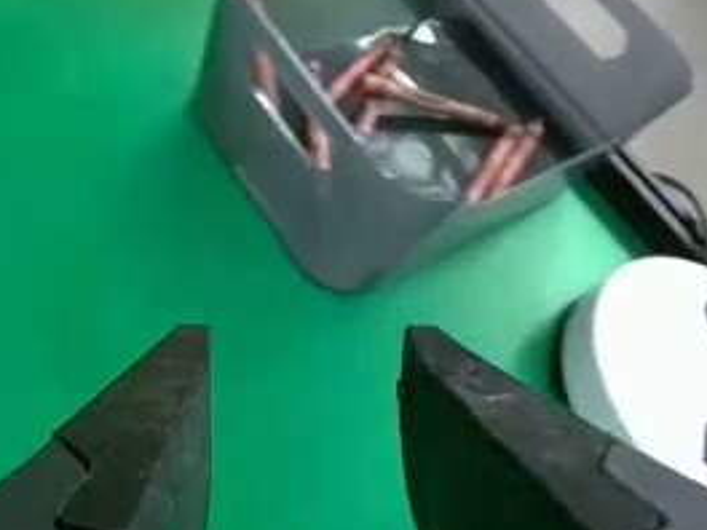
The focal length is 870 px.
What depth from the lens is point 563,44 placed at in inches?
17.78

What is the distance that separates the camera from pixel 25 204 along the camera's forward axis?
12.79 inches

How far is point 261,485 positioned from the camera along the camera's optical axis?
308mm

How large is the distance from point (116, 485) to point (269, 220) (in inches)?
12.11

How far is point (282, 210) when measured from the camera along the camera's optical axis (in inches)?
14.07

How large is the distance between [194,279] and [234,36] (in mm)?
97

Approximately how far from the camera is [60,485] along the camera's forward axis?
0.211ft

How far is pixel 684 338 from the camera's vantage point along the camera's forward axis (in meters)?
0.39

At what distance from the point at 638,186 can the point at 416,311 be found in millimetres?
152

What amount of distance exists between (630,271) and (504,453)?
340 mm

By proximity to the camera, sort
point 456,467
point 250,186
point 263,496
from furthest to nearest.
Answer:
point 250,186 → point 263,496 → point 456,467

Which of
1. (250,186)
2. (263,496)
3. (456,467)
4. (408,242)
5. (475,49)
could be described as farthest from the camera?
(475,49)

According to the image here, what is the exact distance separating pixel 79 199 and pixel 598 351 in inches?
8.58

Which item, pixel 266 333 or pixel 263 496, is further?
pixel 266 333

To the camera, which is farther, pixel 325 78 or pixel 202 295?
pixel 325 78

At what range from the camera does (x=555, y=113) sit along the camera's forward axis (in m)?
0.46

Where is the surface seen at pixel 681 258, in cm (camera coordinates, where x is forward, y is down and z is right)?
(45.1, -0.4, 15.9)

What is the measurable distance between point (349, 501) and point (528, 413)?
0.807 ft

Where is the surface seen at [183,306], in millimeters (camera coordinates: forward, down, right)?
(332, 16, -66)

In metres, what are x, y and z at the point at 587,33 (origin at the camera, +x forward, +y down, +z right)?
(0.441, -0.115, 0.114)

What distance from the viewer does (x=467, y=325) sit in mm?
385

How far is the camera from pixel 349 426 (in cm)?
33.6

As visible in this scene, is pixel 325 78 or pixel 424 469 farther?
pixel 325 78
